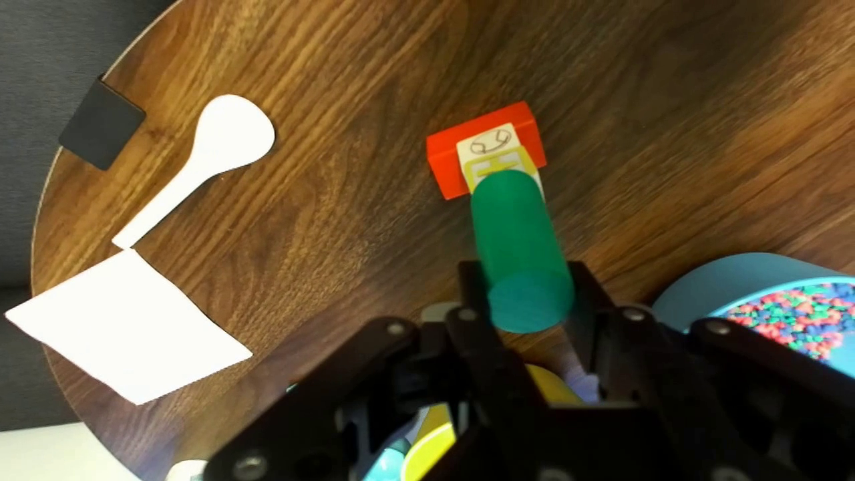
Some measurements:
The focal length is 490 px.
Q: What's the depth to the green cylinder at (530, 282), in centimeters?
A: 15.1
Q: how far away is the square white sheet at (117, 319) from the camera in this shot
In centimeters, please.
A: 35.9
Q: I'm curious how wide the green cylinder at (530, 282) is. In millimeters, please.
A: 26
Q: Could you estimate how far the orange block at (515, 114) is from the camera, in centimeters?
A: 26.2
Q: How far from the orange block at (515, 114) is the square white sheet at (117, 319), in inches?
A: 12.5
